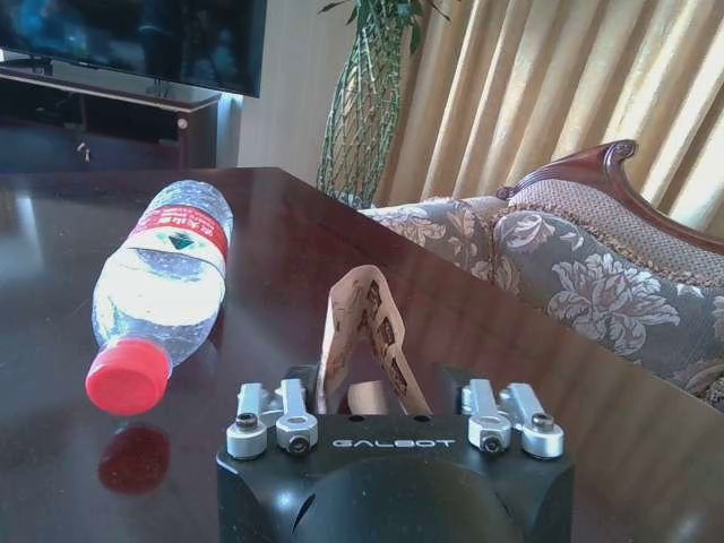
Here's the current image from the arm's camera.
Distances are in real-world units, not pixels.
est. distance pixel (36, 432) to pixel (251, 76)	2.19 m
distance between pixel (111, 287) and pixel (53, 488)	0.10 m
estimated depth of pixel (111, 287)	0.23 m
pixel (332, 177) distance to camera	2.07 m
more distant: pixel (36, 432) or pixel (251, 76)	pixel (251, 76)
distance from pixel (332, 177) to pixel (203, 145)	0.72 m
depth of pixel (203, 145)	2.25 m
